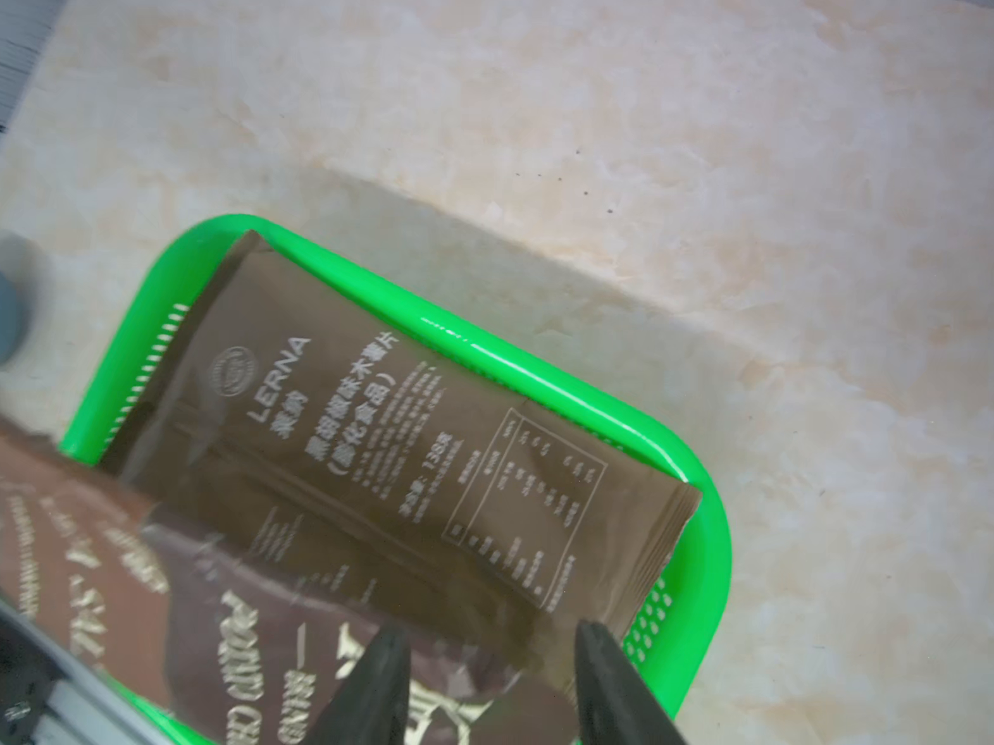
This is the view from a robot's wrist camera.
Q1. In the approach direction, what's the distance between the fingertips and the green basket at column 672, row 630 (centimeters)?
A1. The green basket at column 672, row 630 is 7.3 centimeters ahead.

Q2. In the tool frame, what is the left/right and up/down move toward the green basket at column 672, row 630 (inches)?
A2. Shift 3.3 inches right and 3.9 inches down.

